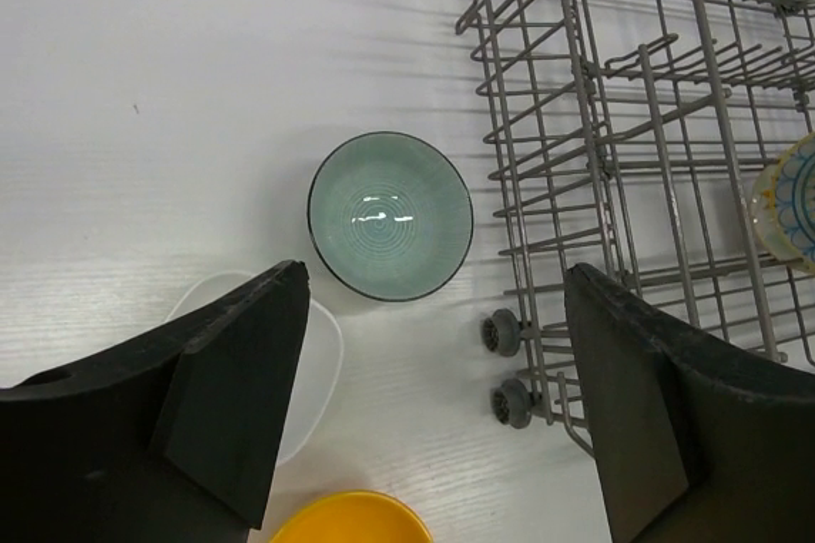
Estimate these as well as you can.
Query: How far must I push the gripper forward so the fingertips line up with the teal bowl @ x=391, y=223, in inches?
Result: 6.4in
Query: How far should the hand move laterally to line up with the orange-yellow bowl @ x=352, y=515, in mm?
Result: left by 58mm
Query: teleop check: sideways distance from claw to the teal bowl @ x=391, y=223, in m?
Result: left by 0.043m
